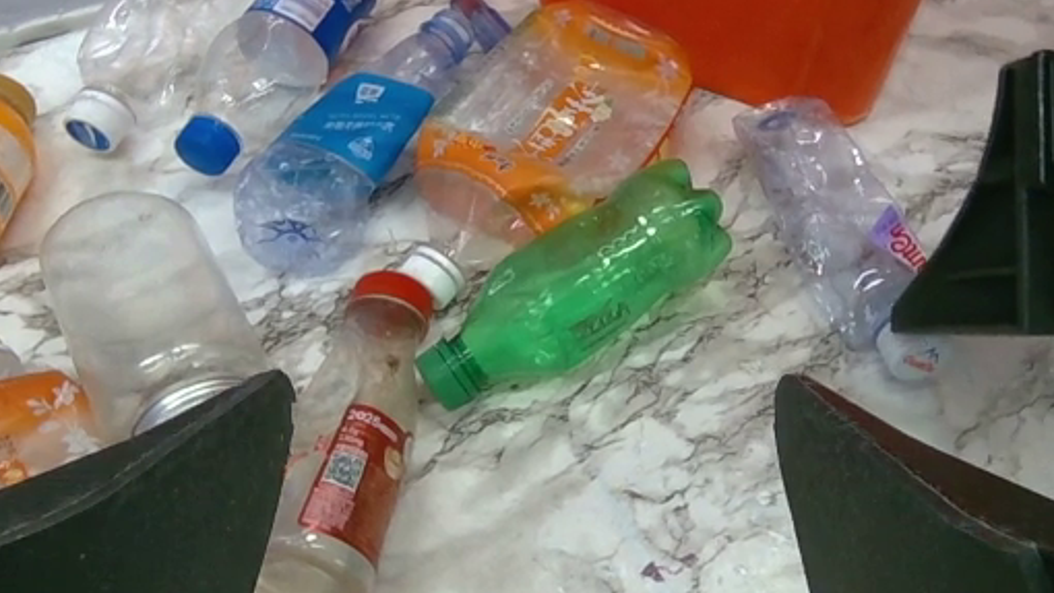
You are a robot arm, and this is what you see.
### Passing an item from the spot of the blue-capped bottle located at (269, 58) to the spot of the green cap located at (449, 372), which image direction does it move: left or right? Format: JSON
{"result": "right"}

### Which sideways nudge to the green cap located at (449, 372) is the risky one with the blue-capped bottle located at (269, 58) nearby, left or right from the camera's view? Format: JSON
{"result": "left"}

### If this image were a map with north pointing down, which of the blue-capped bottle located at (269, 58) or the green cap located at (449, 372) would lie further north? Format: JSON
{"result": "the green cap"}

